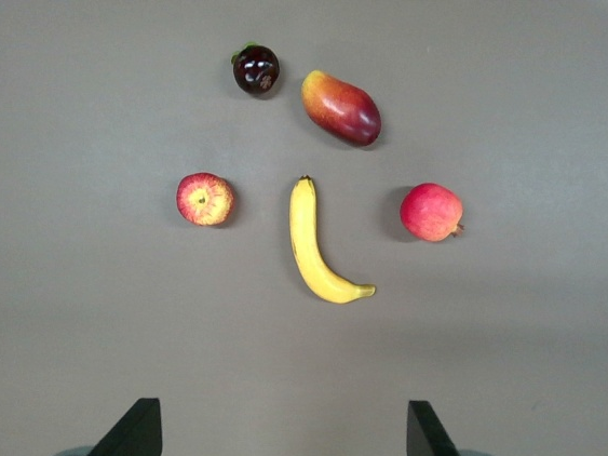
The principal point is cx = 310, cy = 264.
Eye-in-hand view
Estimate the camera-relative 3D coordinates of the apple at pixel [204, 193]. Units: inches. Axes: x right, y down, z forward. Answer: (-5.4, -3.6, 21.3)
Tell me the x, y and z of the banana as seen from the camera, in inches, with x right, y down, z forward. Answer: (1.2, 1.2, 22.9)
